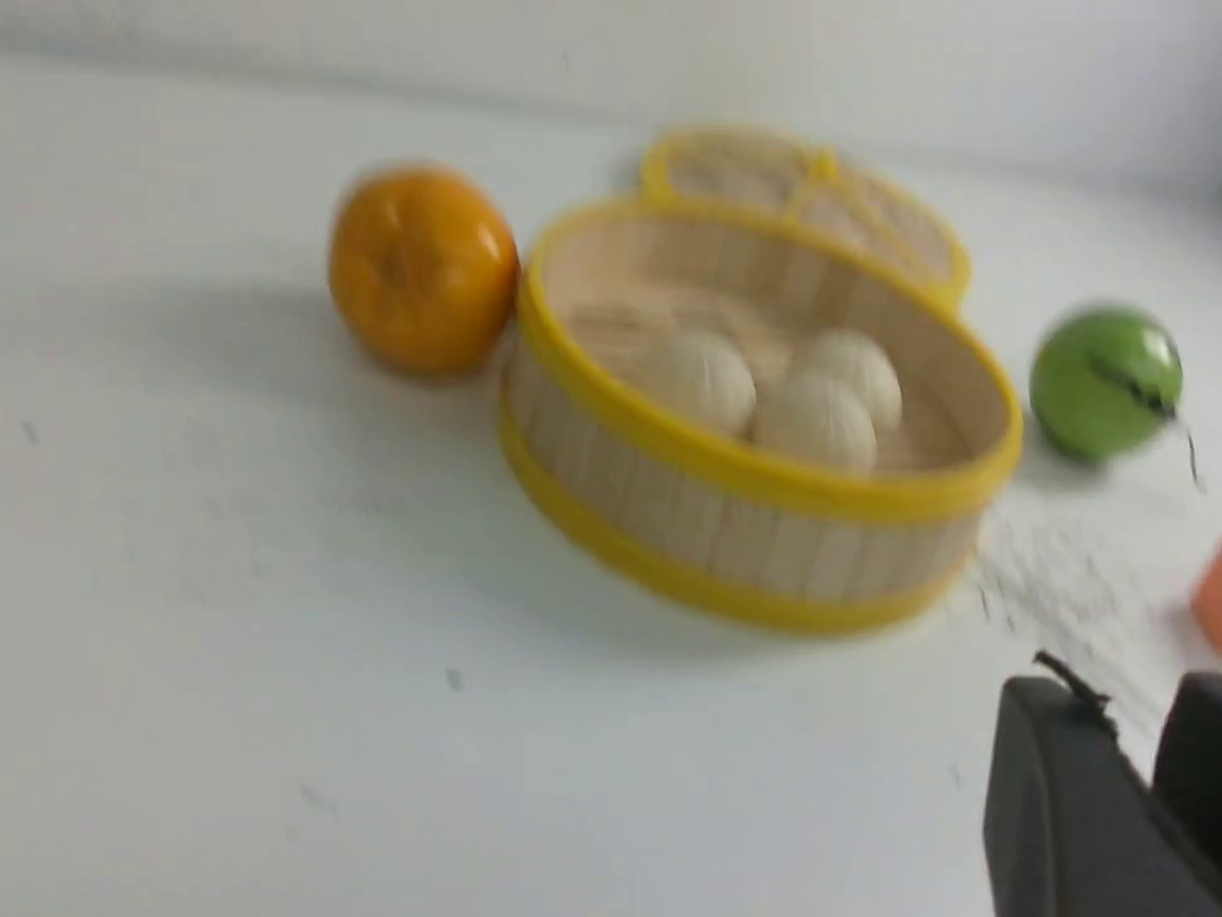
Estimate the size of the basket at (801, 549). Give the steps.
Physical size ≈ 19.8 cm
Opposite edges: (518, 324), (980, 514)
Size in the image = √((980 - 518)² + (514 - 324)²) = 500 px
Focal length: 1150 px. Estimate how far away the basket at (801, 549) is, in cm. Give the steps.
Distance = focal length · physical size / size in the image = 1150 · 19.8 / 500 = 45.5 cm
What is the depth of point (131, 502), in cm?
40.6
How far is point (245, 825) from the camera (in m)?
0.321
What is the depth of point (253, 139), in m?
0.645
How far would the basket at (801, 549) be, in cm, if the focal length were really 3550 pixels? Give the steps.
Distance = focal length · physical size / size in the image = 3550 · 19.8 / 500 = 140.6 cm
